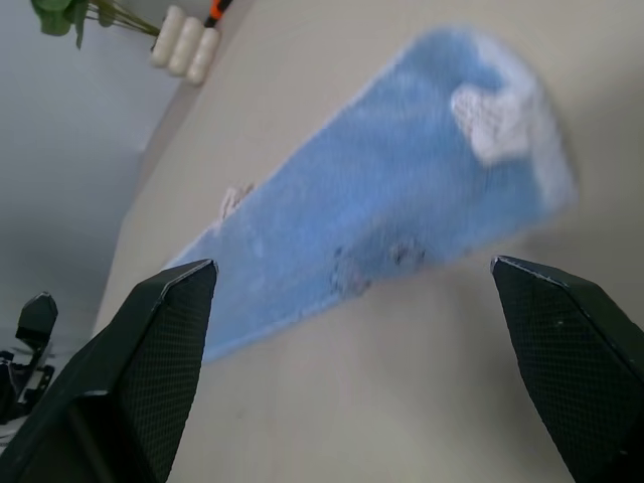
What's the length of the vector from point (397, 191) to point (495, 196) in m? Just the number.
0.045
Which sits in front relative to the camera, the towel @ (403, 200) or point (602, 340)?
point (602, 340)
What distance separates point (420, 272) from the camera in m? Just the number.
0.153
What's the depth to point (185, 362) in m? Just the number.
0.078
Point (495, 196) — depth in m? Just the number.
0.129
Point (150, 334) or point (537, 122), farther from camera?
point (537, 122)
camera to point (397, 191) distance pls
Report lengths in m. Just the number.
0.166
